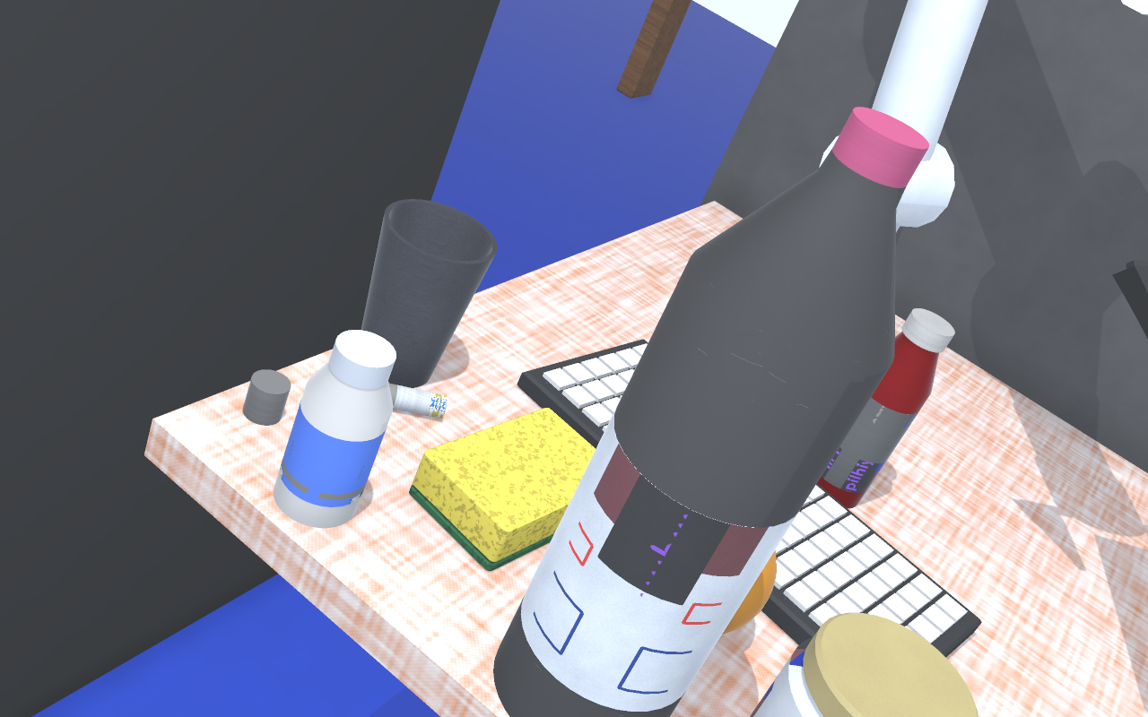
| the point at 967,298 or the bottle seen at 889,408 in front | the bottle seen at 889,408 |
| the point at 387,390 or the cup seen at 424,282 in front | the point at 387,390 |
| the point at 237,163 or the sponge seen at 503,485 in front | the sponge seen at 503,485 |
| the point at 526,527 or the point at 358,208 in front | the point at 526,527 |
| the point at 622,300 or the point at 509,530 in front | the point at 509,530 |
| Distance (the point at 622,300, the sponge seen at 503,485) | 33cm |
